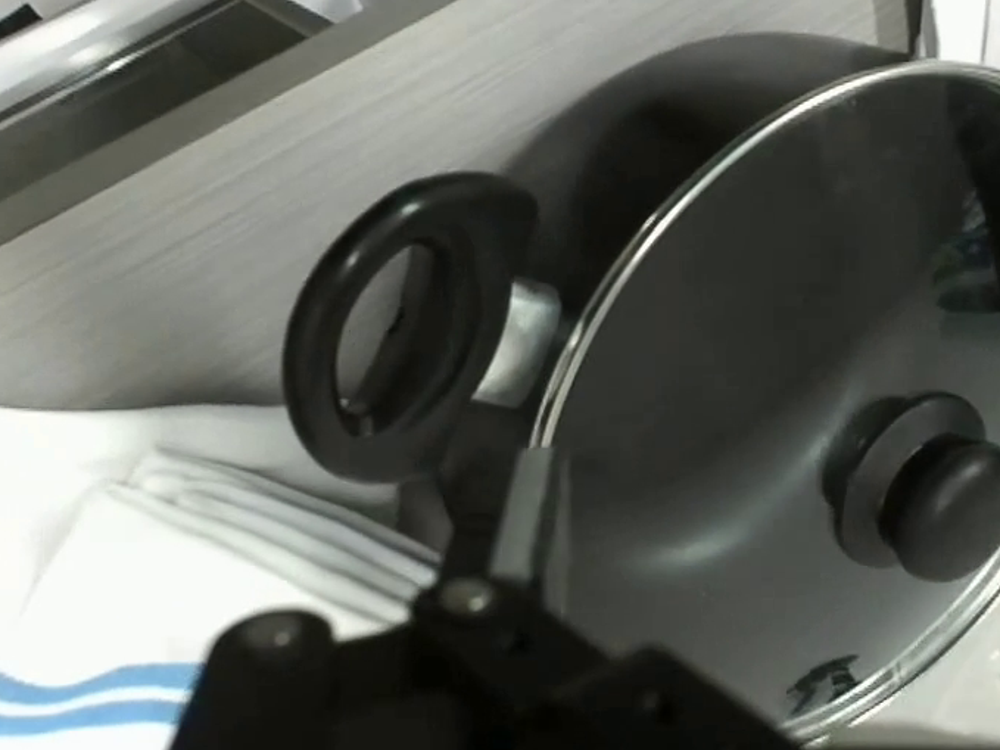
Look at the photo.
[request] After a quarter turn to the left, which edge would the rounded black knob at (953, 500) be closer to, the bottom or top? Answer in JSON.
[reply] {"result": "top"}
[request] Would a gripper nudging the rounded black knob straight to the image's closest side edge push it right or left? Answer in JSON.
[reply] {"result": "right"}
